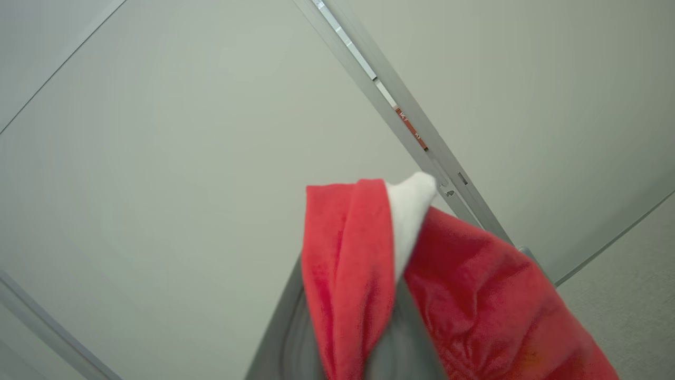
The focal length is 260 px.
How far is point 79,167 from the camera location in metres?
0.589

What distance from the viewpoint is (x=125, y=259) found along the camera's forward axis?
0.629m

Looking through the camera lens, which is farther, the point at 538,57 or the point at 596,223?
the point at 596,223

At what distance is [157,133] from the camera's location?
57.6 cm

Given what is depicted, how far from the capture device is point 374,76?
555 mm

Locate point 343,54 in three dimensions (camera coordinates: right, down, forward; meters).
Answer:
(0.012, -0.270, 0.548)

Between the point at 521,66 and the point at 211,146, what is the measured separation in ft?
2.313

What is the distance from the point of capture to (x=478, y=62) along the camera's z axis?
21.50 inches

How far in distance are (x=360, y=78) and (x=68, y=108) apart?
0.674m

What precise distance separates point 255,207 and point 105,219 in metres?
0.377

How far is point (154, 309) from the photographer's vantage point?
0.652 meters

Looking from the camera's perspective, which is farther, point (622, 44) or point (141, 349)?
point (141, 349)

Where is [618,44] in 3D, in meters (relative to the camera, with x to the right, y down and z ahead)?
(0.623, -0.303, 0.532)

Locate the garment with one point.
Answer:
(474,301)

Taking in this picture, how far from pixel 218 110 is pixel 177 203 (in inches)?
9.53

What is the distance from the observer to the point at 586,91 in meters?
0.551

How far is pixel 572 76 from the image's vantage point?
0.546 m

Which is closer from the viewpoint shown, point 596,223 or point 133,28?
point 133,28
